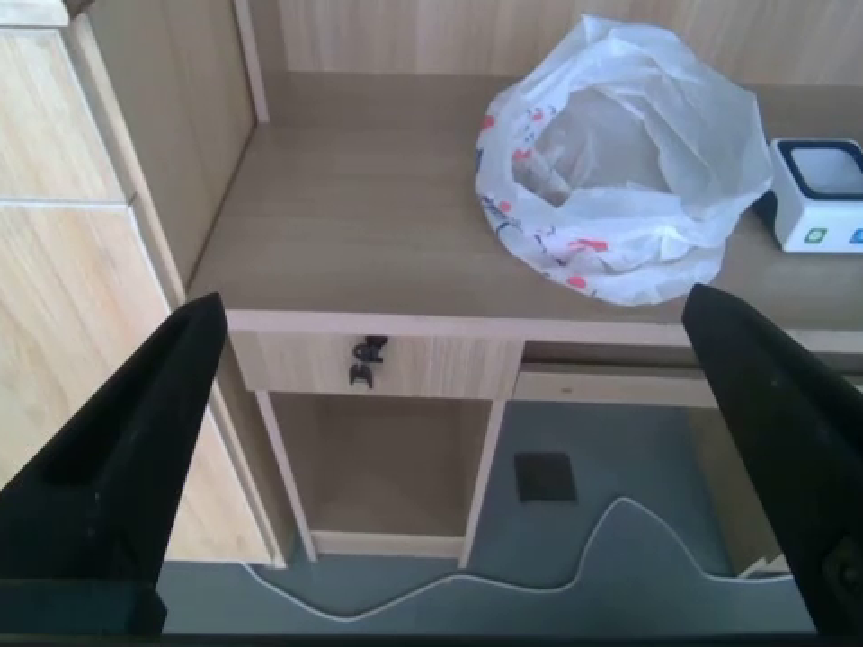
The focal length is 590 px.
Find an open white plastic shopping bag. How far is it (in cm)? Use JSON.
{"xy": [624, 153], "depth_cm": 67.4}
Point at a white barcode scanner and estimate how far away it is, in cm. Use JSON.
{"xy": [833, 193], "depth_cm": 57.3}
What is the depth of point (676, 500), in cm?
112.4
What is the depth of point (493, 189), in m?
0.557
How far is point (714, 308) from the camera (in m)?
0.119
